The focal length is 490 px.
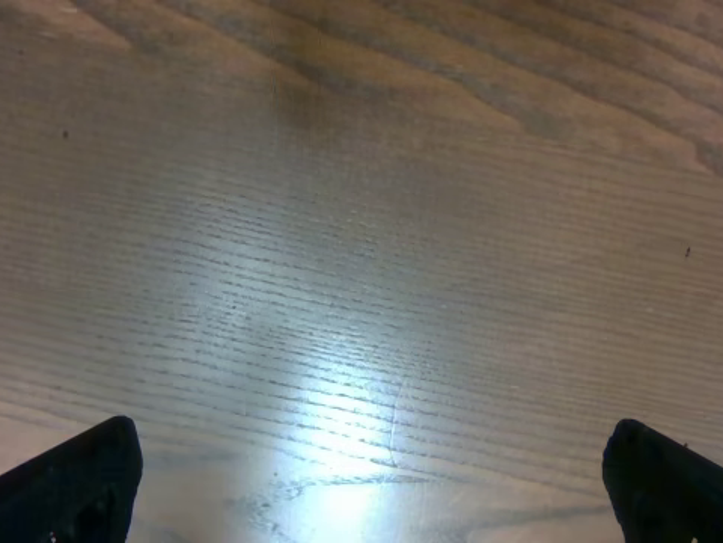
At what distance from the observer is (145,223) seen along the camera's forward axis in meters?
0.21

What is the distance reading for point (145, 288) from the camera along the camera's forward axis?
22.4 centimetres

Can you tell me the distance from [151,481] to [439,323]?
0.17 metres

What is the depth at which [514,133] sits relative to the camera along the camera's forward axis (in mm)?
210

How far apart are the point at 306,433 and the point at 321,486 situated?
0.113 ft

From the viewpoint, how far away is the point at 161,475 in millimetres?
255

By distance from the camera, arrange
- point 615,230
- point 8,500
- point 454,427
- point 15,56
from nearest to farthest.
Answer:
point 8,500, point 15,56, point 615,230, point 454,427

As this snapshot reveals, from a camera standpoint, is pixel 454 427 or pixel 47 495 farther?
pixel 454 427

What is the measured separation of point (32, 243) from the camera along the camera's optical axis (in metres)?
0.21

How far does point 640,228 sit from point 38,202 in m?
0.27

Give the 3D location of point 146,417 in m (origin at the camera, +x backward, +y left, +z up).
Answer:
(-0.244, 0.107, -0.072)

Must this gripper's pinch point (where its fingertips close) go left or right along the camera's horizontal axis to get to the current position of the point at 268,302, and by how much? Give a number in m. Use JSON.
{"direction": "left", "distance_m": 0.043}

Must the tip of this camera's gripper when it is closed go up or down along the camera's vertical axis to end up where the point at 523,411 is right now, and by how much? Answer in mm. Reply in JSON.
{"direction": "down", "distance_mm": 39}

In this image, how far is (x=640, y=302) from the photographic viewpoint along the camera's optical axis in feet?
0.78

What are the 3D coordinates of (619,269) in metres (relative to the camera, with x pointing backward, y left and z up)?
(-0.232, -0.124, 0.001)

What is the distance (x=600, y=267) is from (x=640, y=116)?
69mm

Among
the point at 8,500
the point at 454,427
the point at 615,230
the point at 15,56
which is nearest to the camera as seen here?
the point at 8,500

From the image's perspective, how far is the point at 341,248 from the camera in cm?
22.2

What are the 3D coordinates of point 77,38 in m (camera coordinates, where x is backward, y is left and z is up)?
(-0.191, 0.111, 0.091)

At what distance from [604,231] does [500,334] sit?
68mm

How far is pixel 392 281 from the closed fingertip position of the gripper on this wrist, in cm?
13.7

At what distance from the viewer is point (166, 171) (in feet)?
0.68

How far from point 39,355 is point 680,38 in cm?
31.8

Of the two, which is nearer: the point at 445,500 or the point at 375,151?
the point at 375,151

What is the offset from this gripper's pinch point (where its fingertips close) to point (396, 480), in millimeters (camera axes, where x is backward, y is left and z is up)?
(-168, -19, -79)

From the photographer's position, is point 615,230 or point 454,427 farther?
point 454,427

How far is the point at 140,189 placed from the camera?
21.0 centimetres
